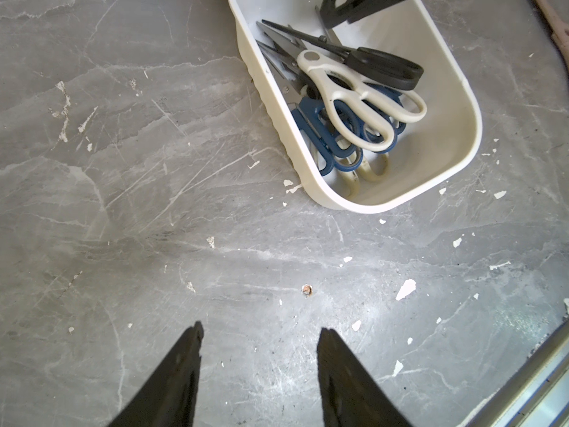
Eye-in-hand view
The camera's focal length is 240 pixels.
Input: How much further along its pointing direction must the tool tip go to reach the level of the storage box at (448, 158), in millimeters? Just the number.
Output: 143
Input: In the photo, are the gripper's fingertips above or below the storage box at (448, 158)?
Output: below
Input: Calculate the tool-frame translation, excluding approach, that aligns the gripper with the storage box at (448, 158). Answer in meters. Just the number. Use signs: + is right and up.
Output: [0.170, 0.029]
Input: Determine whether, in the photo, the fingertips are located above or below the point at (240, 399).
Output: above
